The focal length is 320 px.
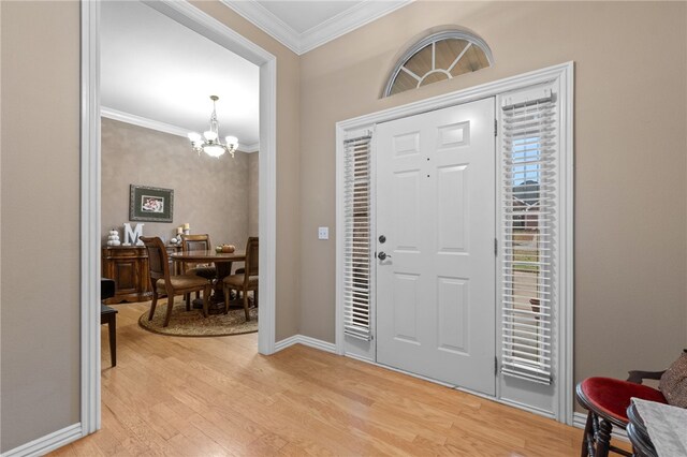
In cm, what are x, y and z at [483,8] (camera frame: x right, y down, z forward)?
(96, -151, 217)

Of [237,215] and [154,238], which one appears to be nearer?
[154,238]

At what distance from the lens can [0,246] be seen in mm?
1445

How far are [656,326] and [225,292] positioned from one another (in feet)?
13.1

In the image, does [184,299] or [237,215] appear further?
[237,215]

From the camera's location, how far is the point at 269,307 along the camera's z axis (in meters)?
2.85

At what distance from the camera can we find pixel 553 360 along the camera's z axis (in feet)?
6.26

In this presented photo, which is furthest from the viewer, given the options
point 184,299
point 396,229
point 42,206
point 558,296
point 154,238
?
point 184,299

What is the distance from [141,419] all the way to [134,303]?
3.62 metres

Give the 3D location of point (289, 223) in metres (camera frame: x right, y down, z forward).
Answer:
(-0.52, -0.05, 3.05)

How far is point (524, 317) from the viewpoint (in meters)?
2.00

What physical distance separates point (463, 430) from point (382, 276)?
3.90ft

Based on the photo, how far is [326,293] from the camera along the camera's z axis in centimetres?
298

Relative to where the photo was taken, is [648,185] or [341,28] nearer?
[648,185]

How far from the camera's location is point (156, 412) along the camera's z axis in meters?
1.93

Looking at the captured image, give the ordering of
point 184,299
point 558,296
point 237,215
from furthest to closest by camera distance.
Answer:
point 237,215, point 184,299, point 558,296

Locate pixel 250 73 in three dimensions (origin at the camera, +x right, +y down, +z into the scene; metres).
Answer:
(-1.12, -1.87, 3.83)

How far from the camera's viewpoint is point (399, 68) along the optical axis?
2641 mm

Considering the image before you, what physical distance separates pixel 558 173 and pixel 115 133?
5.87 metres

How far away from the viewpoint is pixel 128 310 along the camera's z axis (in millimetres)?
4379

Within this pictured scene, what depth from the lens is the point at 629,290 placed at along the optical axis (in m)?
1.71

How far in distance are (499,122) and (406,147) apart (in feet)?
2.20

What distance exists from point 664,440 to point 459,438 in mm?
1273
